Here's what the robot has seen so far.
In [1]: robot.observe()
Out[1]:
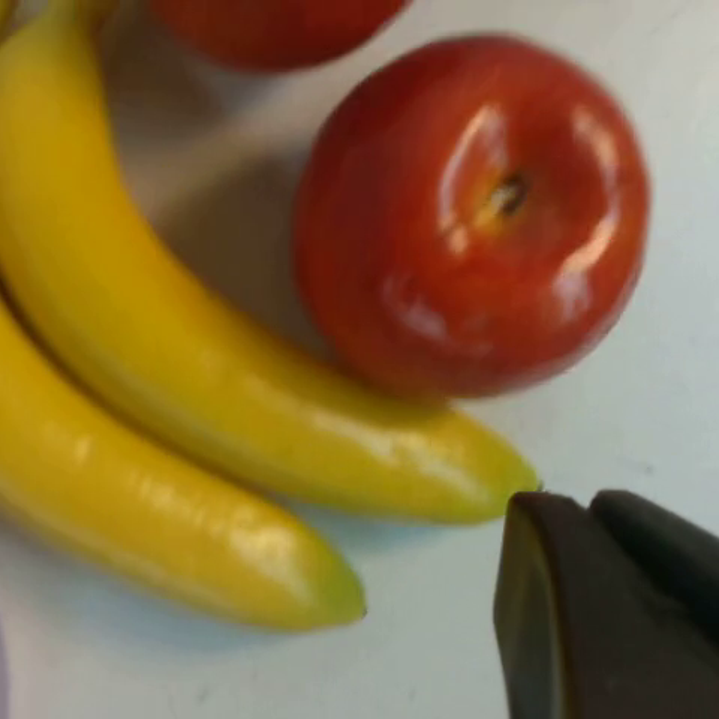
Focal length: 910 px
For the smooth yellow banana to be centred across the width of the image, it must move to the right.
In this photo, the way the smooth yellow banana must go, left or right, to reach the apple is right.
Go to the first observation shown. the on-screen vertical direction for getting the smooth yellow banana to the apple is up
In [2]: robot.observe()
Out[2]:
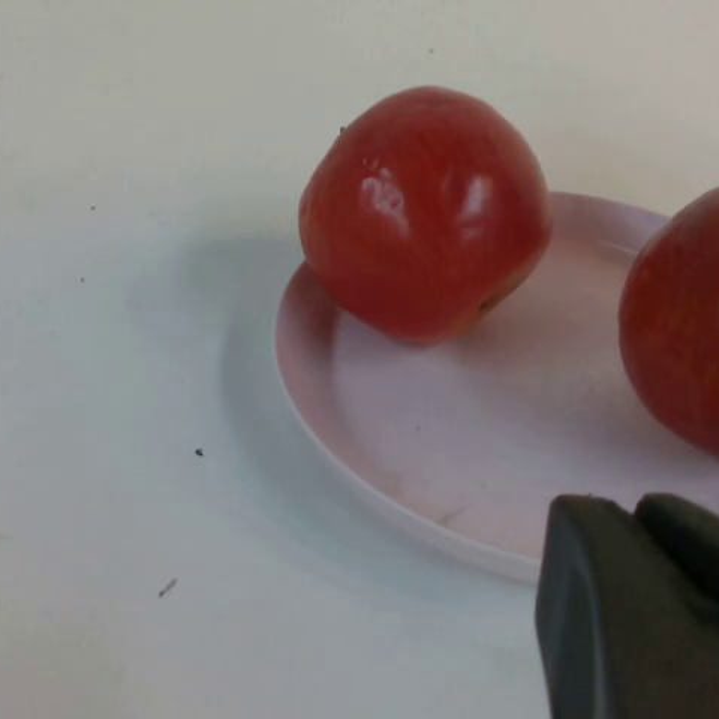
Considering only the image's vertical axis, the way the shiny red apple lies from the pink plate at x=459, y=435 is up.
